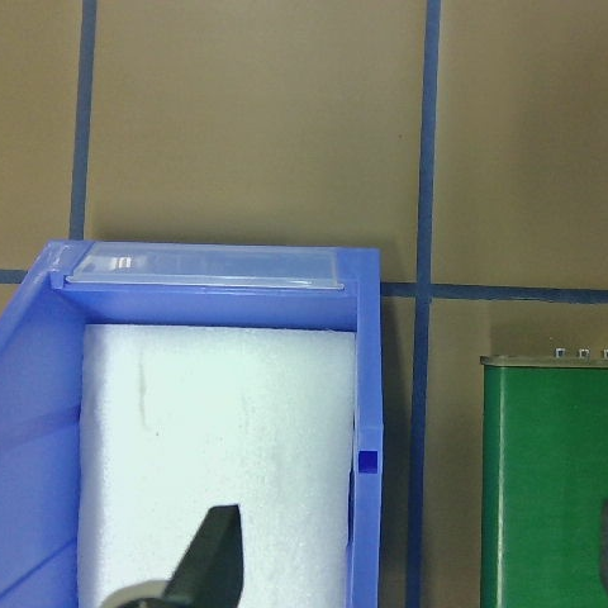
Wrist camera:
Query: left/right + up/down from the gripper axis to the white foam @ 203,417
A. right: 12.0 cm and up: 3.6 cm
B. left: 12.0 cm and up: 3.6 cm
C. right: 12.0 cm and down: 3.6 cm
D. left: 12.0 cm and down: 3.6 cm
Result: D
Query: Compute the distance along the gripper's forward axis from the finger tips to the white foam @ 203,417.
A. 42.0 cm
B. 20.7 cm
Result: B
